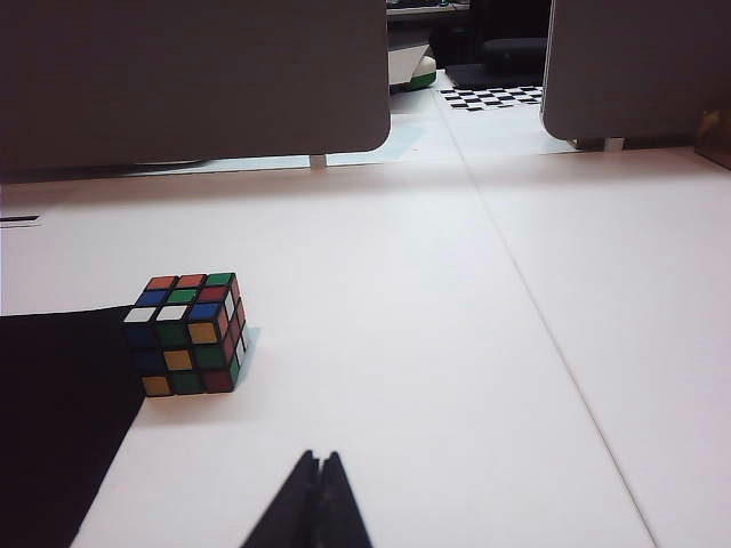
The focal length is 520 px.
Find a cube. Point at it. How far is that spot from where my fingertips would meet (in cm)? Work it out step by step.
Where the fingertips would meet: pixel (323, 474), depth ≈ 9.6 cm
Cube: pixel (184, 325), depth ≈ 30.8 cm
Forward = object depth − fingertip depth = 30.8 − 9.6 = 21.2 cm
Right of the fingertips ≈ -10.2 cm
Down from the fingertips ≈ -0.5 cm
Straight-line distance = √(forward² + right² + down²) = √(21.2² + (-10.2)² + (-0.5)²) = 23.5 cm
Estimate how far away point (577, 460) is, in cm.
27.6
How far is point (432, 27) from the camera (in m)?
3.26
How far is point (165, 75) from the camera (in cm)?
64.1
